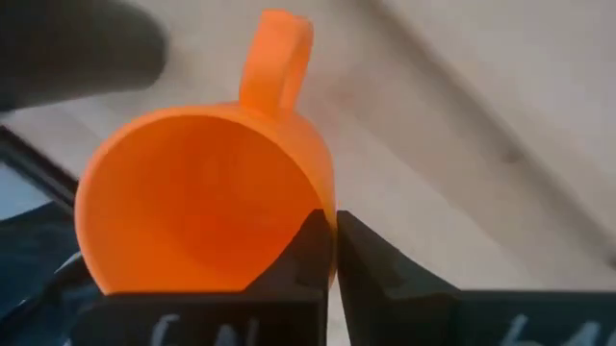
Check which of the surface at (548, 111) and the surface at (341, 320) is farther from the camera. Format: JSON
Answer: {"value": "surface at (341, 320)"}
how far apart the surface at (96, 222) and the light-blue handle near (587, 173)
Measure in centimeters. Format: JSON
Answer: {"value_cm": null}
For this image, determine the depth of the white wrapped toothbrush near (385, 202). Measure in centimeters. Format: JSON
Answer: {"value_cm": null}
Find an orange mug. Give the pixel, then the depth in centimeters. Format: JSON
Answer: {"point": [207, 202], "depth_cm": 14.9}
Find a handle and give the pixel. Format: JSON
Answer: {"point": [274, 53]}
